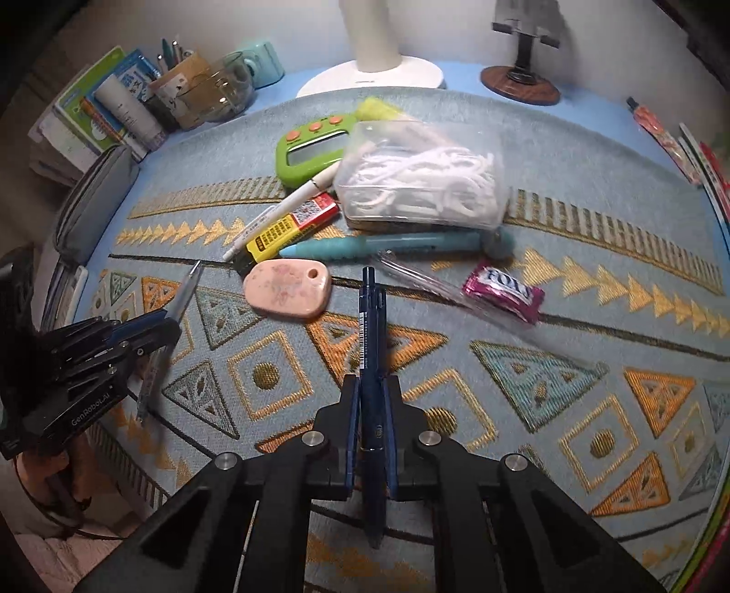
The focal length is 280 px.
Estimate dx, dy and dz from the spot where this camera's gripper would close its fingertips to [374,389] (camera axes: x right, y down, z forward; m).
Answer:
(0.000, -0.004, -0.015)

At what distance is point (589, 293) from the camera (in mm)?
130

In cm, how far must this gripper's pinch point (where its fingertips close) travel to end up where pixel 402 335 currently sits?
3.4

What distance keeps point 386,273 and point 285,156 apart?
4.90 inches

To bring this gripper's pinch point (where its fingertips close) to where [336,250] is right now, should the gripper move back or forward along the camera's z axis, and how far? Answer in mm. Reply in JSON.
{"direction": "forward", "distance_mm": 31}

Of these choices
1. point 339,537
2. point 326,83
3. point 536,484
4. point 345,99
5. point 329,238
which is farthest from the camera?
point 326,83

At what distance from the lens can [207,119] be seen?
27.2cm

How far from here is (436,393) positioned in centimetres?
13.4

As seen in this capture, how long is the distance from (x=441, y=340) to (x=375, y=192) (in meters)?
0.08

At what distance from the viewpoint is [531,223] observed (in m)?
0.15

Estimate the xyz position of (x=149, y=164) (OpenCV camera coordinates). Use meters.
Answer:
(-0.381, -0.254, 0.320)

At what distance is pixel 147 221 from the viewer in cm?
24.8

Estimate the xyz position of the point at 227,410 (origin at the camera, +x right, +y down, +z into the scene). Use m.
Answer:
(-0.090, 0.062, 0.153)

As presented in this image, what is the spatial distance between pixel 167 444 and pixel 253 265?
6.01 inches

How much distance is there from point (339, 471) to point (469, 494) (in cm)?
3.6

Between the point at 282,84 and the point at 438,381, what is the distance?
424mm

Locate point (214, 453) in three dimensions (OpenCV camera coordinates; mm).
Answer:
(-102, 92, 146)

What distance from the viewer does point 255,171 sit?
0.22 meters

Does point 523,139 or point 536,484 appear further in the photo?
point 523,139

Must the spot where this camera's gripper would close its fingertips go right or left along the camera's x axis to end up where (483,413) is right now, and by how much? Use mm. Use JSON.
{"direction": "right", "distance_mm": 55}

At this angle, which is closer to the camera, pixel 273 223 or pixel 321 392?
pixel 321 392

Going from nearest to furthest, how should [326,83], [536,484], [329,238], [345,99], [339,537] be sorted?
[536,484] < [339,537] < [329,238] < [345,99] < [326,83]

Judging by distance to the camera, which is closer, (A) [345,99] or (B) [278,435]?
(B) [278,435]

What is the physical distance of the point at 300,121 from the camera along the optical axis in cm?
21.5

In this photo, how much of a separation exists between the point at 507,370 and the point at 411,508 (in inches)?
3.39

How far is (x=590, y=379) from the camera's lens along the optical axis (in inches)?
4.58

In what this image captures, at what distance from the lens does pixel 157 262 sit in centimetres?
21.5
